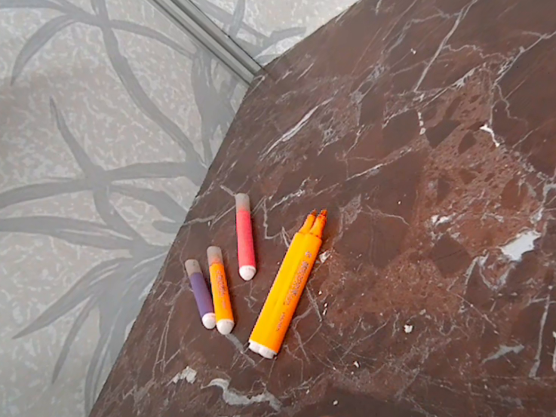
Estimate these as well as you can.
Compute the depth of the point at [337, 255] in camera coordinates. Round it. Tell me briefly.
The estimated depth of the point at [337, 255] from the camera is 39 centimeters.

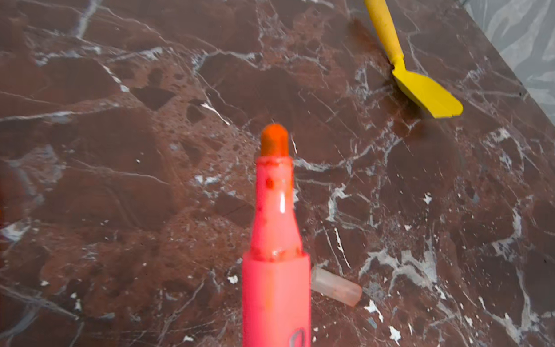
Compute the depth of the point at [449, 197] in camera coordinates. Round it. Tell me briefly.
The estimated depth of the point at [449, 197] from the camera is 32 centimeters.

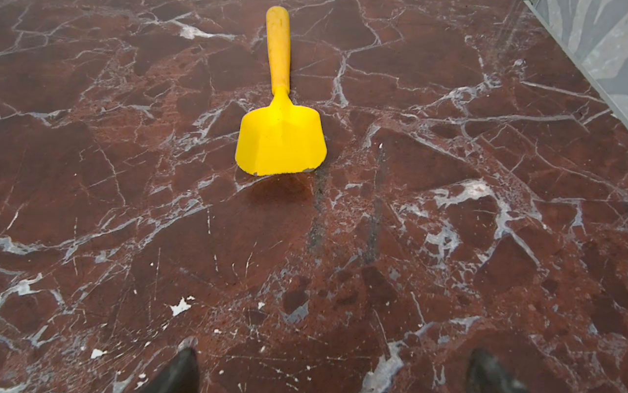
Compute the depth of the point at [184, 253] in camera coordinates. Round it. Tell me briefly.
The estimated depth of the point at [184, 253] from the camera is 24 centimeters.

